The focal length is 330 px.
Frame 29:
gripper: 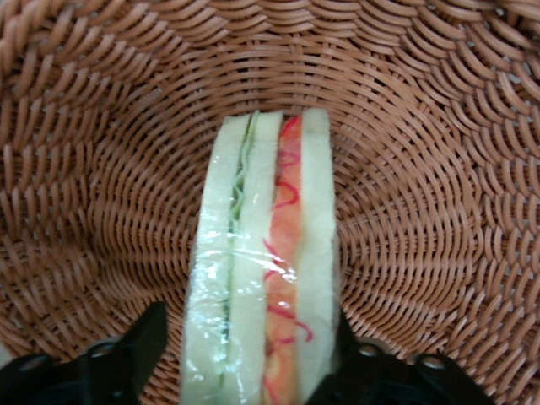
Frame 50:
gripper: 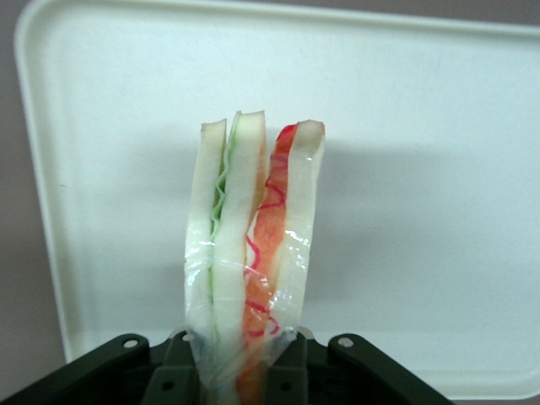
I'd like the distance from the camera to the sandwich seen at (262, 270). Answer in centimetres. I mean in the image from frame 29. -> 10.7
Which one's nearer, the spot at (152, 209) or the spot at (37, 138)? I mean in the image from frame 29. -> spot at (37, 138)
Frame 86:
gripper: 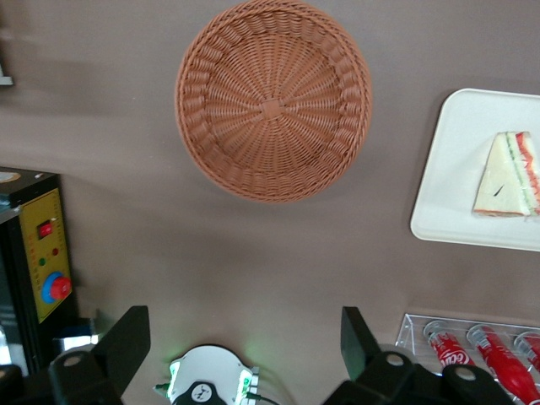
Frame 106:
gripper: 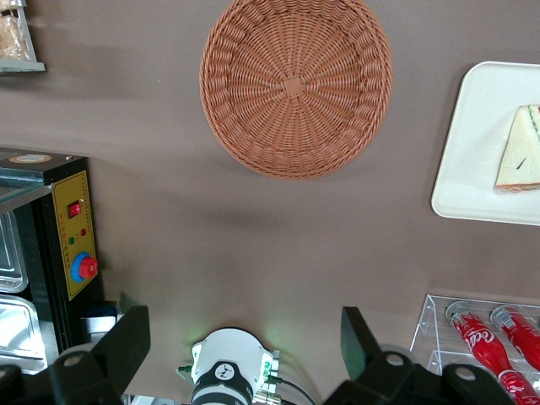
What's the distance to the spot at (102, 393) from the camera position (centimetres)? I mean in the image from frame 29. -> 8.4
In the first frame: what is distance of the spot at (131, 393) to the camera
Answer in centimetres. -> 8.4
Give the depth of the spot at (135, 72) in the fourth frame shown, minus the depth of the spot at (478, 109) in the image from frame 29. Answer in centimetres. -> 41.8
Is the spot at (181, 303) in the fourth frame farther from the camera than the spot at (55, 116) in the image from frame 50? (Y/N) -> Y
